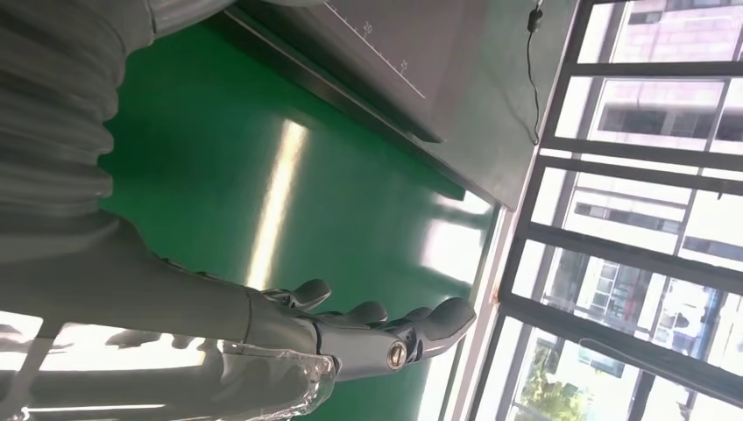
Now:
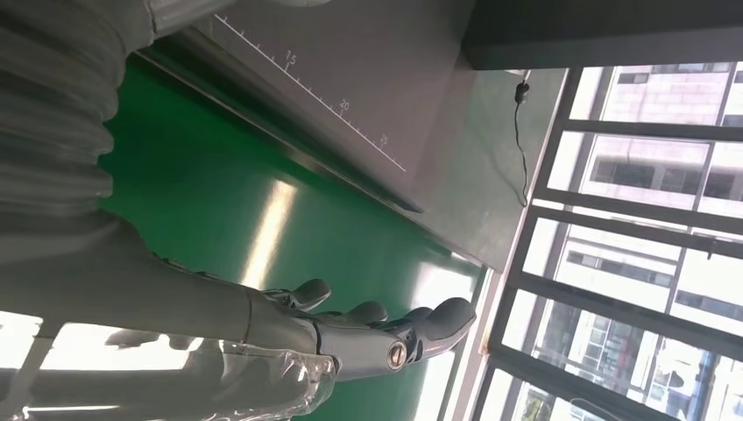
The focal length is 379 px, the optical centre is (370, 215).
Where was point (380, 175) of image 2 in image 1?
[401, 102]
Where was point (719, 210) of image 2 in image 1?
[732, 150]
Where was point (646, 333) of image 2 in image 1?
[653, 278]
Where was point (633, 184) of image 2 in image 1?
[642, 131]
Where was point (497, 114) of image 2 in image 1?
[509, 47]
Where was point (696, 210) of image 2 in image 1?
[708, 150]
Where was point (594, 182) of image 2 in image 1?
[602, 131]
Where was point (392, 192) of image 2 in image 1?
[412, 120]
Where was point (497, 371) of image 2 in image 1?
[507, 319]
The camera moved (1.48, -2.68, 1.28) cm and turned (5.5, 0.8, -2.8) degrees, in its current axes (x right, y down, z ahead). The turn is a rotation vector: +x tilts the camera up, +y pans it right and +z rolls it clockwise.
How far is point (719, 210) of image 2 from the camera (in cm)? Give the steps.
Match in image 1: (732, 150)
Lens distortion: small
Corrected for the turn = (732, 150) rotated by (-5.5, -0.8, 2.8) degrees = (720, 205)
Parallax in y = 205 - 210 = -5 px, too small to triangulate
Estimated depth ≈ 197.1 cm
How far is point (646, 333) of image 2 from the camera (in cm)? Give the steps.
Match in image 1: (653, 278)
Lens distortion: small
Corrected for the turn = (653, 278) rotated by (-5.5, -0.8, 2.8) degrees = (647, 329)
Parallax in y = 329 - 333 = -4 px, too small to triangulate
Estimated depth ≈ 194.0 cm
